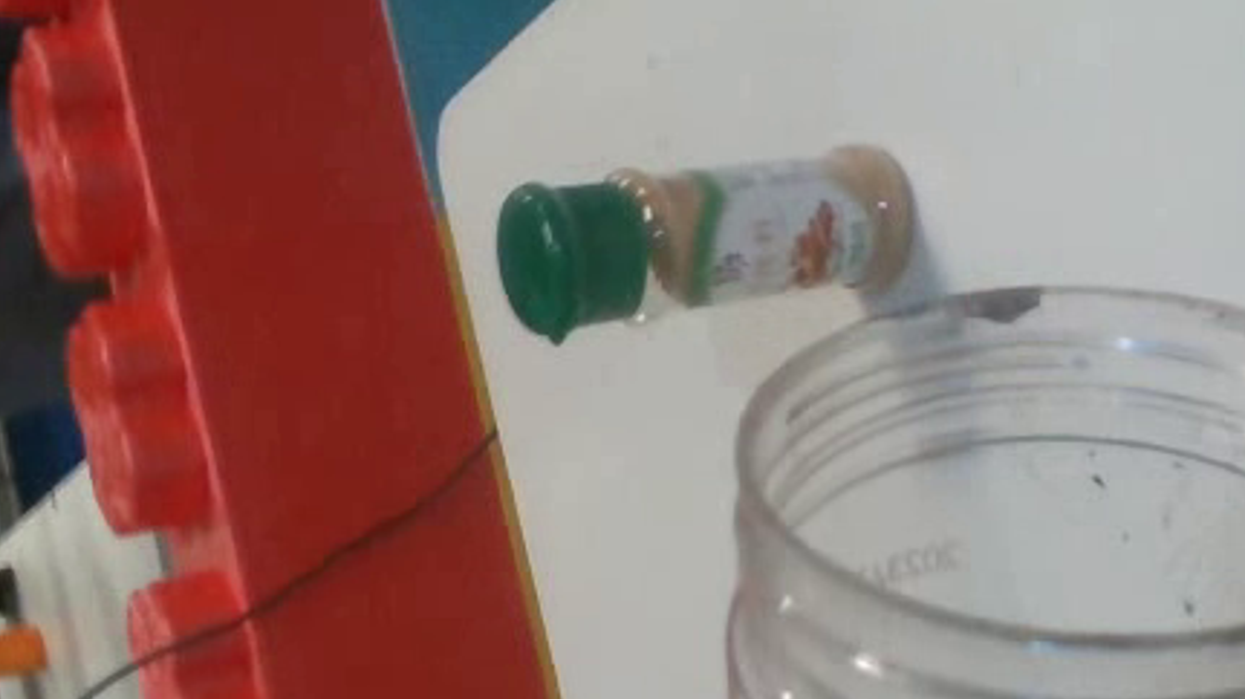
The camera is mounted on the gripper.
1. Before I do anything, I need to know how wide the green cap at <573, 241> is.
Somewhere near 3.6 centimeters.
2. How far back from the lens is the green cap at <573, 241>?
Around 39.6 centimeters.
